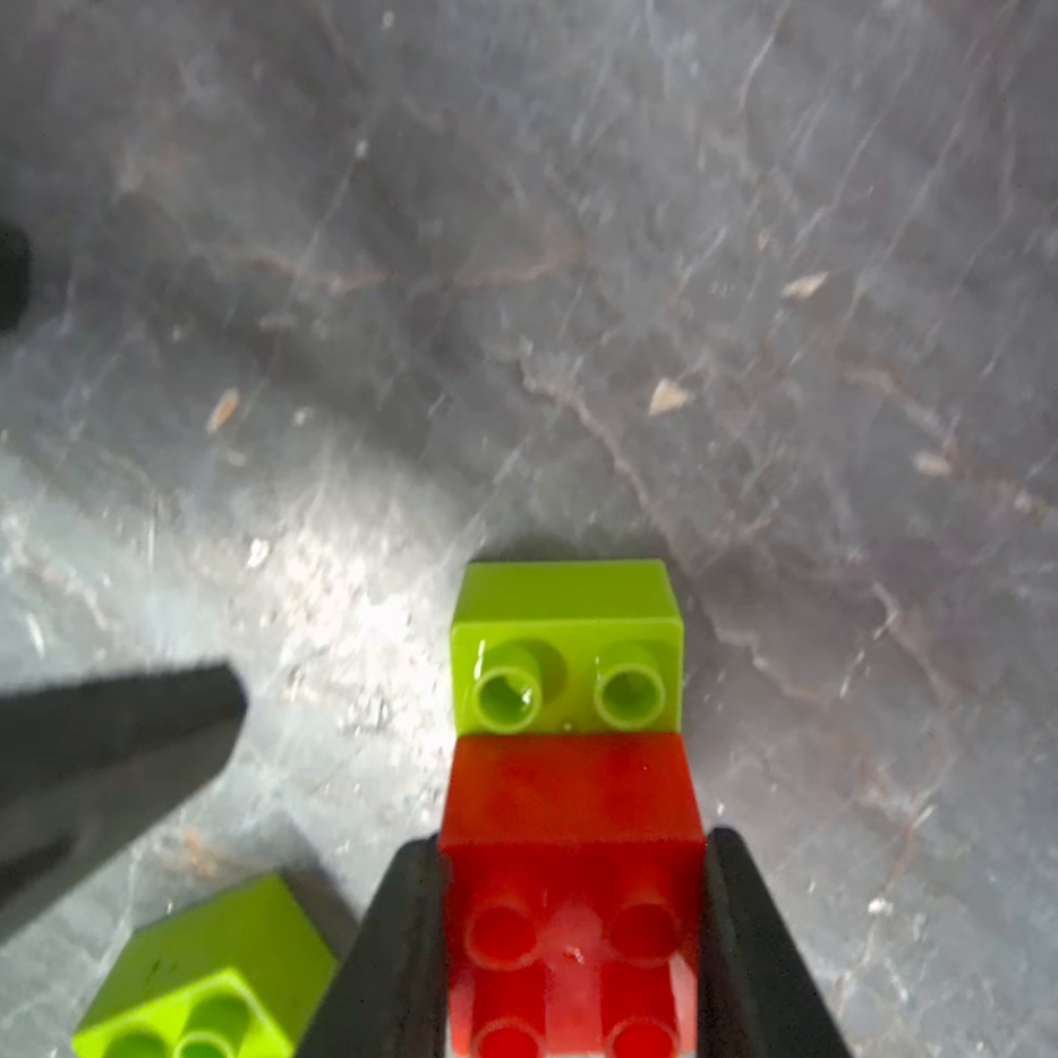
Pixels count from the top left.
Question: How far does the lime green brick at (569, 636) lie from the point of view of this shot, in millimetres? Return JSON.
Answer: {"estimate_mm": 104}

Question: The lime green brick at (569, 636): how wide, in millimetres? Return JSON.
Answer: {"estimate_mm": 32}

